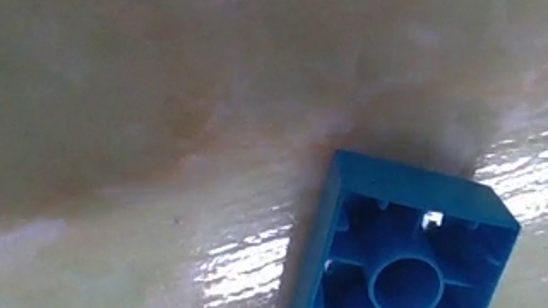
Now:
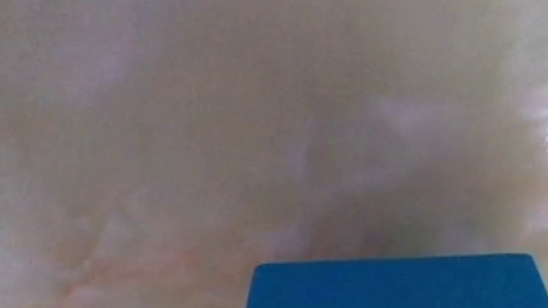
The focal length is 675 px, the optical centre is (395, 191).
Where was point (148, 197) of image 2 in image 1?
[246, 87]
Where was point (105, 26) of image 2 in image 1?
out of view
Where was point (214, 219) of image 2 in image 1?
[290, 106]
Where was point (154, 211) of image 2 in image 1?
[250, 97]
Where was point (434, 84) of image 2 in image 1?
[444, 16]
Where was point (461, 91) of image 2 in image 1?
[461, 22]
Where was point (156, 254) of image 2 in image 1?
[246, 130]
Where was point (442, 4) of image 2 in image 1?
out of view
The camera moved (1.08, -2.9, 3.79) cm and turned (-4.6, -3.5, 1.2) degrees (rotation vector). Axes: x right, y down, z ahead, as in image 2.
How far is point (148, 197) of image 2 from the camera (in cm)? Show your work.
In image 1: (246, 87)
Lens distortion: small
Without the rotation = (246, 87) rotated by (4.6, 3.5, -1.2) degrees = (284, 35)
Parallax in y = 35 − 197 = -162 px
Pixels from centre = 35 − 191 = -156 px
Depth = (focal length × move down − pixels from centre × move ahead) ÷ parallax = (675 × (-2.9) − (-156) × 3.79) ÷ (-162) = (-1957.5 − (-591.24)) ÷ (-162) = -1366.26 ÷ (-162) = 8.4 cm
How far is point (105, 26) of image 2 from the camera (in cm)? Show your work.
In image 1: out of view, so can't triangulate
Depth ≈ 7.4 cm
